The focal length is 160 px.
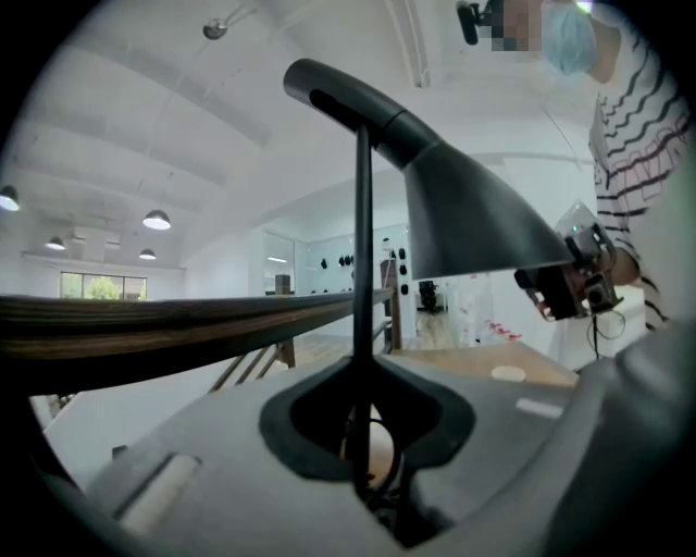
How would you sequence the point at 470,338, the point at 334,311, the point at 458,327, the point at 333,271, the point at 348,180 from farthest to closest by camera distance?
the point at 333,271 > the point at 458,327 > the point at 470,338 > the point at 348,180 > the point at 334,311

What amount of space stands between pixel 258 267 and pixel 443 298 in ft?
21.258

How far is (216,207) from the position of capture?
315.8 centimetres

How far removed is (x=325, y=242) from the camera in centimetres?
426.6

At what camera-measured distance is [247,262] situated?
8.877 feet

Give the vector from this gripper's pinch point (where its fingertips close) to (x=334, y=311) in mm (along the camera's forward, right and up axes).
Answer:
(288, -55, -31)

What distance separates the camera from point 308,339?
12.315 feet

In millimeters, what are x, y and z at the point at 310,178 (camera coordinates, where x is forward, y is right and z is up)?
(1901, -553, 1276)

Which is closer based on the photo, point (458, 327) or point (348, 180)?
point (348, 180)

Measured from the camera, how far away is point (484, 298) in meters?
2.017

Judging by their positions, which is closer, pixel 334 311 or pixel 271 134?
pixel 334 311

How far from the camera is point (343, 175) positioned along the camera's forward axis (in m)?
1.710

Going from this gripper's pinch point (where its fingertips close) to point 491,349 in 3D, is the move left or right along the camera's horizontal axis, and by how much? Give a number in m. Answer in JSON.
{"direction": "right", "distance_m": 0.586}

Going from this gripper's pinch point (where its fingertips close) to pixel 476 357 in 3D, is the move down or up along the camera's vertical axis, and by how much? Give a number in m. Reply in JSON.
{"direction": "down", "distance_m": 0.268}

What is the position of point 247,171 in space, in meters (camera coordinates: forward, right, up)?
(2.663, -2.159, 2.170)

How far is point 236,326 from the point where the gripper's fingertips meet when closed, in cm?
17.1

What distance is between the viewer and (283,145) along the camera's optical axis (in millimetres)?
2252

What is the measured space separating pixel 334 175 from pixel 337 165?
0.143m

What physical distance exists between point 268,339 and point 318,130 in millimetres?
2924

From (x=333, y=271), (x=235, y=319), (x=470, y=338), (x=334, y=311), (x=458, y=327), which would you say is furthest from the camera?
(x=333, y=271)

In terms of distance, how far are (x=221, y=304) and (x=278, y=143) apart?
11.359ft

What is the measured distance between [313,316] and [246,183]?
11.807 ft

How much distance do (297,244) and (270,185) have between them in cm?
200.8

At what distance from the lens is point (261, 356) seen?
167.0cm

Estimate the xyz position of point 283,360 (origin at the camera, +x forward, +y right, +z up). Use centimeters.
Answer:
(196.1, -93.6, -111.4)

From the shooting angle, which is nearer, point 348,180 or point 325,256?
point 348,180

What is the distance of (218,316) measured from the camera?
0.525ft
